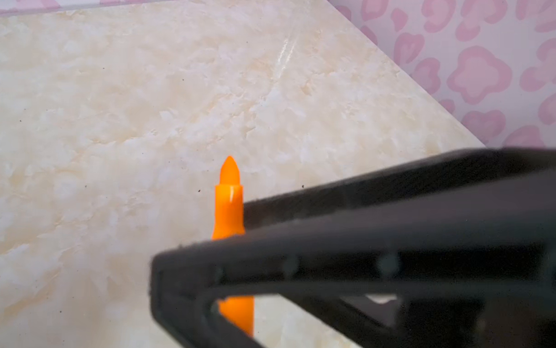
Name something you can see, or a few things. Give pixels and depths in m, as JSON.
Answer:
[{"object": "uncapped orange pen", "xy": [230, 211], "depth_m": 0.085}]

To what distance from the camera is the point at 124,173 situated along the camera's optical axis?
294 millimetres

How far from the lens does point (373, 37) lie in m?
0.721

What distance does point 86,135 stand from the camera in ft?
0.992

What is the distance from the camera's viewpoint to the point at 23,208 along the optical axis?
0.773 feet

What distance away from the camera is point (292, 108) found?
0.452m

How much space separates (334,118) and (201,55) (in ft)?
0.689

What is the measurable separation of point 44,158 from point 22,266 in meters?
0.104

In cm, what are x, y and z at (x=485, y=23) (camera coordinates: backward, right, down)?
(-58.9, 32.8, -22.5)

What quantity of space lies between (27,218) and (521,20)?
71.0 cm

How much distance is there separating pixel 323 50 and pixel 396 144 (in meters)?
0.204

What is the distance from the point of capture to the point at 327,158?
0.420 metres

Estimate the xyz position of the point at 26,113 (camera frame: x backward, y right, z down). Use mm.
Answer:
(-290, -265, -61)

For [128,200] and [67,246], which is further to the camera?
[128,200]

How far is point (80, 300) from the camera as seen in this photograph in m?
0.214

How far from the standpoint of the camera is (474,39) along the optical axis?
23.85 inches

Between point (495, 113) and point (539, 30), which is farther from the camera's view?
point (495, 113)

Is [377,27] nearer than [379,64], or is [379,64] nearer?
[379,64]
